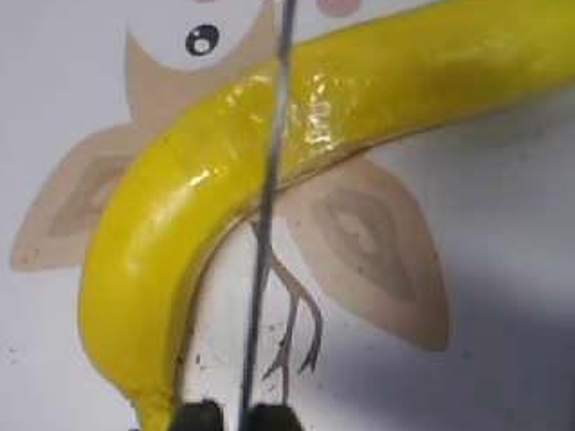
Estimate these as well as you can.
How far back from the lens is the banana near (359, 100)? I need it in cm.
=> 23.9 centimetres
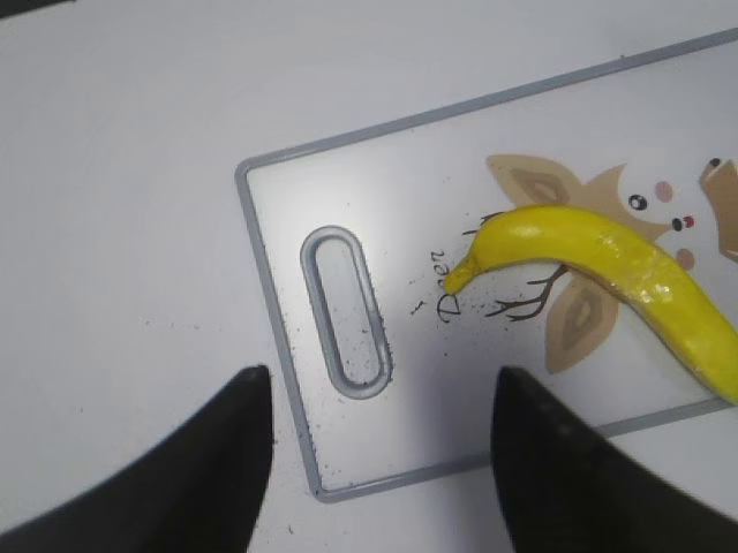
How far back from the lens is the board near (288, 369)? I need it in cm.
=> 36.0 centimetres
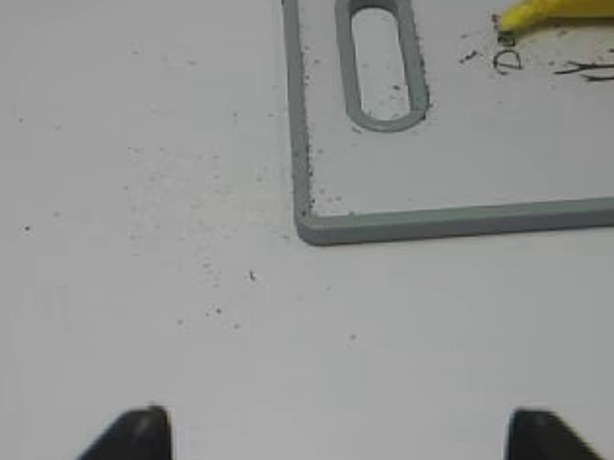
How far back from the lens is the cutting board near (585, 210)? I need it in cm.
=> 41.3 centimetres
